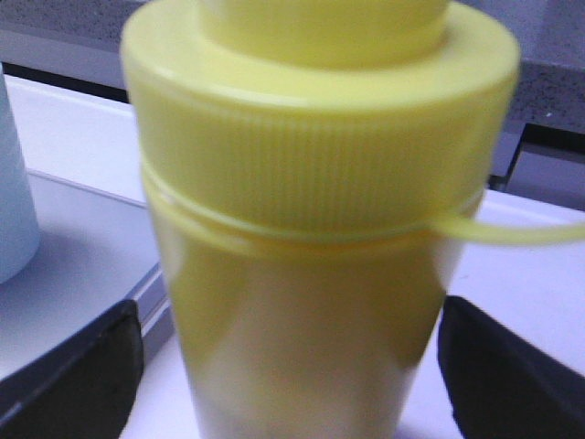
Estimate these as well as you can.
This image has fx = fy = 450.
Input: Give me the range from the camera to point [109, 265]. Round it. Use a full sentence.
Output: Point [109, 265] appears at a camera distance of 8 inches.
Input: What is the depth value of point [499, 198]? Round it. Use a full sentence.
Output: The distance from the camera to point [499, 198] is 13 inches.
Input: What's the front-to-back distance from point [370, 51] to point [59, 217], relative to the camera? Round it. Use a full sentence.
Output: The camera's distance to point [59, 217] is greater than its distance to point [370, 51] by 6 inches.
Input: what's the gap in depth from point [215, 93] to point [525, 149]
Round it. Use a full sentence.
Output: Relative to point [215, 93], point [525, 149] is further back by 10 inches.
